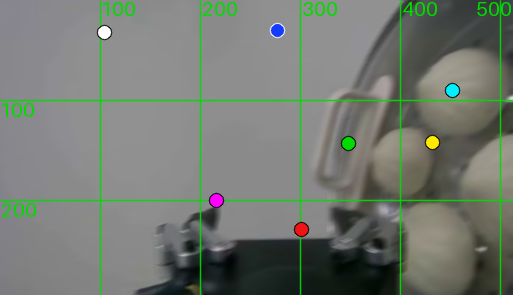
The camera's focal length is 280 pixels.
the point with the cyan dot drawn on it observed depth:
8.9 in
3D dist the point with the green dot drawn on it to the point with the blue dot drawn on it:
10.5 in
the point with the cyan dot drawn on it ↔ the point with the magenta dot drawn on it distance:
17.3 in
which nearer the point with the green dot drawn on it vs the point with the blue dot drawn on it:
the point with the green dot drawn on it
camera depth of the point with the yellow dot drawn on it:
11.6 in
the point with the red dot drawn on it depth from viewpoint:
22.5 in
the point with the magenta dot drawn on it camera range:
22.2 in
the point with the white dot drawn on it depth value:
20.9 in
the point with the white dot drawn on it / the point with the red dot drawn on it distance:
21.2 in
